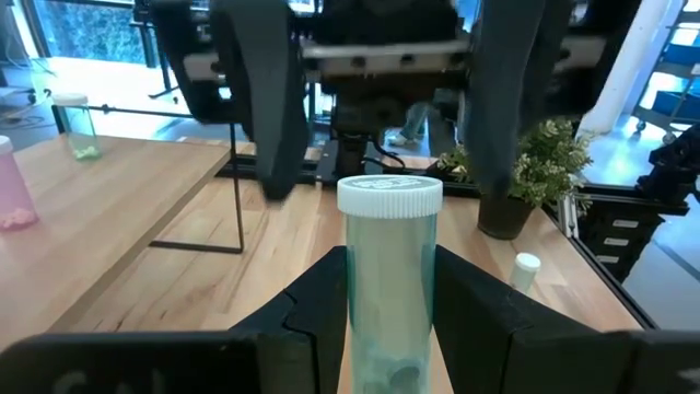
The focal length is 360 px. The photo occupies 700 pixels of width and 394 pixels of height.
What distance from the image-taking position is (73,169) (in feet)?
1.078

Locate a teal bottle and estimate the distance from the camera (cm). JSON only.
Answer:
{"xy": [391, 278], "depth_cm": 8.8}

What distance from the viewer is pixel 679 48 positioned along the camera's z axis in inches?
143.24

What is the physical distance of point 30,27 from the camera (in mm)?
3875

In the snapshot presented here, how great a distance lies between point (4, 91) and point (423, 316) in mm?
4680

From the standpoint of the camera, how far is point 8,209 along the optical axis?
24.1 centimetres

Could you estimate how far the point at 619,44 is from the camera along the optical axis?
136mm

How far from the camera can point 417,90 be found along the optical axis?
0.160 metres

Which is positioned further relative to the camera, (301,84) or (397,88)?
(397,88)

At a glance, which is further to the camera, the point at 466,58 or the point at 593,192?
the point at 593,192

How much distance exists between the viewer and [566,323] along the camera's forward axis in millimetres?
61

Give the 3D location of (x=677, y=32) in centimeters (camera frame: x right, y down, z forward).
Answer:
(335.6, -174.2, 364.1)

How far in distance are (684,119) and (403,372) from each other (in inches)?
191.94

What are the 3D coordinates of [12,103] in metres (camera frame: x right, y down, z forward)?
(-3.188, -0.907, 3.280)

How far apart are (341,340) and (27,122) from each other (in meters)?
4.102

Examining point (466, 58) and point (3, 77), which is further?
point (3, 77)

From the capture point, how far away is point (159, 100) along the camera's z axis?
3545mm

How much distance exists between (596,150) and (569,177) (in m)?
3.800
